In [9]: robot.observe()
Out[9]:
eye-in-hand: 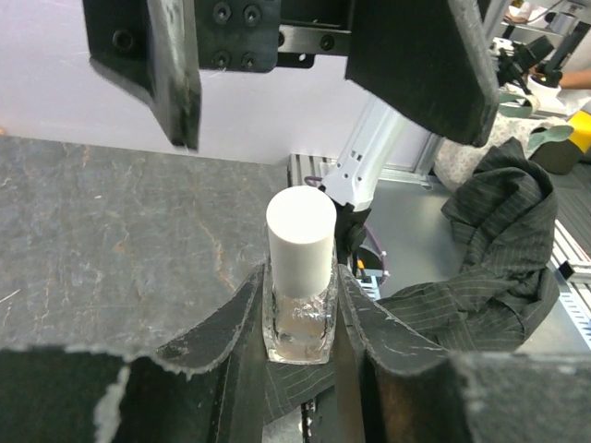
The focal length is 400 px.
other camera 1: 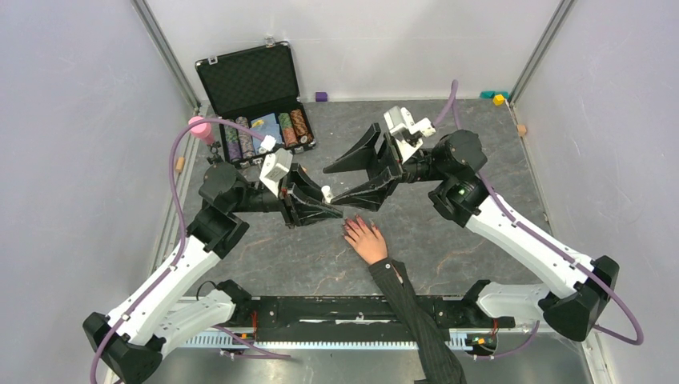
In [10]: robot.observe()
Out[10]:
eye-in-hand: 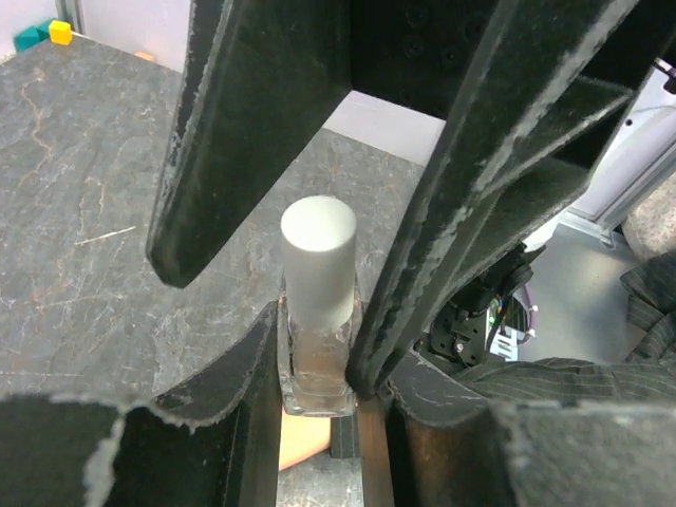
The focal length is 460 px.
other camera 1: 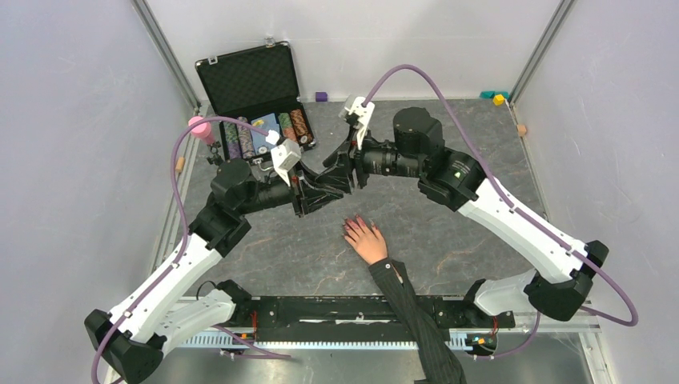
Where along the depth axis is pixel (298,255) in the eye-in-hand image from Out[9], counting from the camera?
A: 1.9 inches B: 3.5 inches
B
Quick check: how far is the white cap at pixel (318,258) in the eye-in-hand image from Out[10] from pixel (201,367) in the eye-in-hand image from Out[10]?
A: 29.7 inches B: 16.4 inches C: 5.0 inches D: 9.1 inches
B
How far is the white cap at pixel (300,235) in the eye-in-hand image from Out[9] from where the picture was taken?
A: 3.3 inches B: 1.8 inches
A
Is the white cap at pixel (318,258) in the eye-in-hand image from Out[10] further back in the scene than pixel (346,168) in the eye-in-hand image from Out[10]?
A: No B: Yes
A
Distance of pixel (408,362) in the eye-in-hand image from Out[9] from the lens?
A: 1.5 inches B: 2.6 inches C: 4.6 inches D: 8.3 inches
B
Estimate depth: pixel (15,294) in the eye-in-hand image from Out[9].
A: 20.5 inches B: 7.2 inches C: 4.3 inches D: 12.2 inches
A
